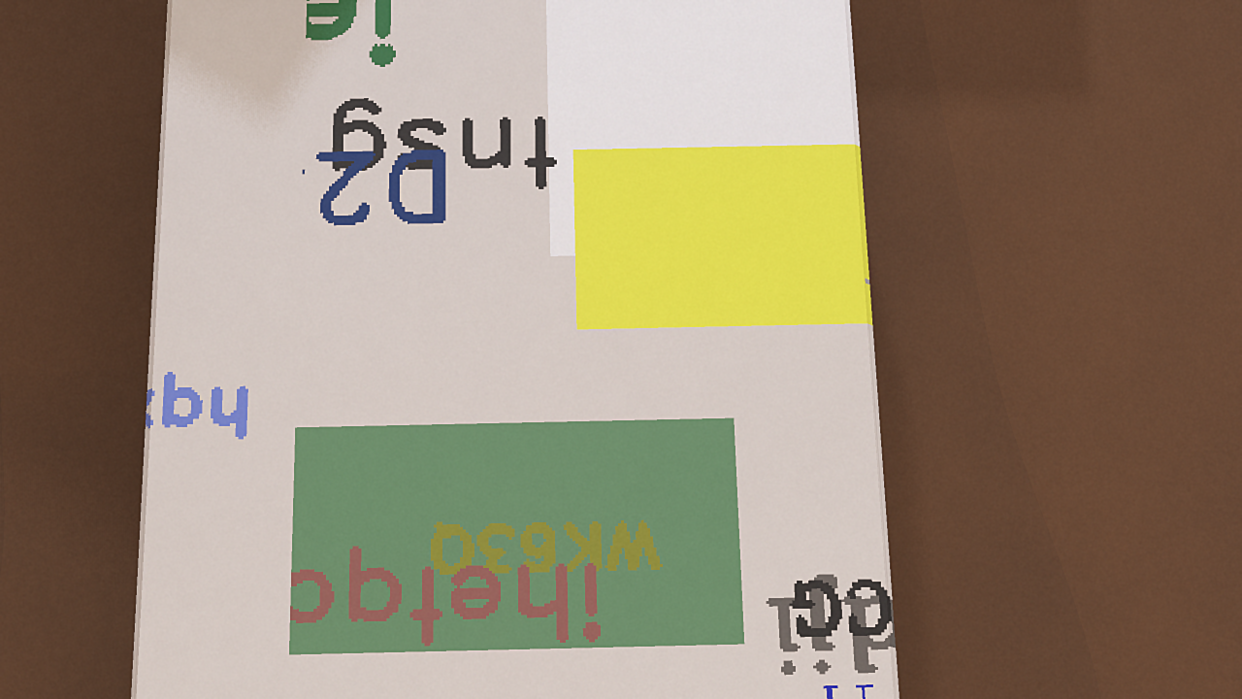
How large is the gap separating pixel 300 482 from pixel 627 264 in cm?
5.2

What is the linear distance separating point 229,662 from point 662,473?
60 millimetres

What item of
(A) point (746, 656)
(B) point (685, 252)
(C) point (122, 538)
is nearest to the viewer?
(A) point (746, 656)

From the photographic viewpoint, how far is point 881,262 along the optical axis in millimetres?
353

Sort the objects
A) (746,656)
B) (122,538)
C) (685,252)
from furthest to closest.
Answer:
(122,538)
(685,252)
(746,656)

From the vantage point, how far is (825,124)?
317 mm

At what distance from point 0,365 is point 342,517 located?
7.8cm

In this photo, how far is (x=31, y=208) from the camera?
0.355 metres

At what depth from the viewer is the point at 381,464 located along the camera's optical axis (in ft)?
0.980

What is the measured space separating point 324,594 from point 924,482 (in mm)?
96

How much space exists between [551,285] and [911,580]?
0.071 metres

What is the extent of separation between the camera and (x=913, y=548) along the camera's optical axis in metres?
0.336

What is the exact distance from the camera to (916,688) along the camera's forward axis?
32.9 centimetres

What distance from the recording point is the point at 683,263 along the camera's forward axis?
1.015 feet

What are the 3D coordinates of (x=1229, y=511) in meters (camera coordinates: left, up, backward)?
(-0.089, -0.024, -0.339)

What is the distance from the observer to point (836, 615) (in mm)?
292

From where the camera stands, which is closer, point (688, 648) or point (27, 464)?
point (688, 648)

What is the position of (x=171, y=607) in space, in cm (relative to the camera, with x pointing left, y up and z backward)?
(5.7, -3.2, -29.1)

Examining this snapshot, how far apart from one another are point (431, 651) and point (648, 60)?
0.289ft

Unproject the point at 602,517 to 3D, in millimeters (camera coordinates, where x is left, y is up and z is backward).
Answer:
(2, -22, -296)

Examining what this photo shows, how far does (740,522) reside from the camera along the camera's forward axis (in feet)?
0.972

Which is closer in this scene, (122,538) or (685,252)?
(685,252)
